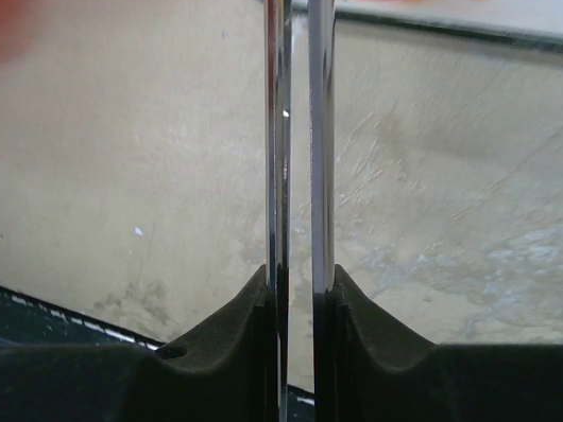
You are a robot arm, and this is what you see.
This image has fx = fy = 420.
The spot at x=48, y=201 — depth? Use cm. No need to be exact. I'd estimate 29 centimetres.
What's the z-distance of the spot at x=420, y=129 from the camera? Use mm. That's 194 millimetres.
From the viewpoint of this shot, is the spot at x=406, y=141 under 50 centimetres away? yes
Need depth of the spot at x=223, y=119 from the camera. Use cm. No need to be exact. 22 centimetres from the camera.
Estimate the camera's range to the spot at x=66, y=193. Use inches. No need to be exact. 11 inches from the camera.
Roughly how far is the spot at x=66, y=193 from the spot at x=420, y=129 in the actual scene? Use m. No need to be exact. About 0.23 metres apart.
